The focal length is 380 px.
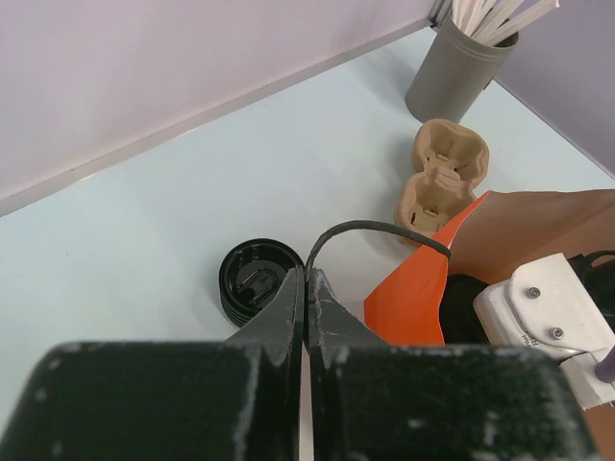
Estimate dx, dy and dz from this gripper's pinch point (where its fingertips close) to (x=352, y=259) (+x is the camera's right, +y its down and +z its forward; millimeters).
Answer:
(56, 17, 339)

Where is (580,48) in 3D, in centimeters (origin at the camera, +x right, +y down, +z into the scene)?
(48.2, -33.0, 66.4)

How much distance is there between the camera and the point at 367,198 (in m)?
0.540

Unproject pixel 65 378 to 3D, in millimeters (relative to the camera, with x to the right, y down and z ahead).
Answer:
(-21, 13, 32)

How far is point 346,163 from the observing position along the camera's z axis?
1.844 feet

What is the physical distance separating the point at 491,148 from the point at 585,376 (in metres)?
0.546

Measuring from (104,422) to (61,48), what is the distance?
454mm

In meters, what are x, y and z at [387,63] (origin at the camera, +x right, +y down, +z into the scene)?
(0.143, -0.315, 0.693)

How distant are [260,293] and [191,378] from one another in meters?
0.368

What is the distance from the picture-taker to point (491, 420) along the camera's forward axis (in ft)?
0.099

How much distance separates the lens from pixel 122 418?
0.030 m

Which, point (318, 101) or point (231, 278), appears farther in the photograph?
point (318, 101)

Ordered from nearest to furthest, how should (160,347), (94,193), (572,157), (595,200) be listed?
(160,347) < (595,200) < (94,193) < (572,157)

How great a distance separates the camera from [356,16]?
0.643 metres

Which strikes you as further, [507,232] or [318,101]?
[318,101]

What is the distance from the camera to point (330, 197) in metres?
0.528

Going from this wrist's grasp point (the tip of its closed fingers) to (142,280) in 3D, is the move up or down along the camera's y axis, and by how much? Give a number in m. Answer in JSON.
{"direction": "down", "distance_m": 0.036}

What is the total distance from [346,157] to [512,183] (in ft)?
0.919

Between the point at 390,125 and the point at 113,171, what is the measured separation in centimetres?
42.1

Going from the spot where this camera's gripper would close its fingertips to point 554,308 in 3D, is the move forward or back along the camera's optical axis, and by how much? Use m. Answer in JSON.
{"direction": "forward", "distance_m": 0.030}

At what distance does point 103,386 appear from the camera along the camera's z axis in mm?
32

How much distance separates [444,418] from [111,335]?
1.423 ft

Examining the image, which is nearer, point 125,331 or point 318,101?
point 125,331

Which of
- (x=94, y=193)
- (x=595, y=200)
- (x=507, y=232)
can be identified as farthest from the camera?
(x=94, y=193)

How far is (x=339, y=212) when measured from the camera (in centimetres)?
51.9

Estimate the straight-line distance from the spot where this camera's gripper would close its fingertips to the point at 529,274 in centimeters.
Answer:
12.2

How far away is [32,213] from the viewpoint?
17.23 inches
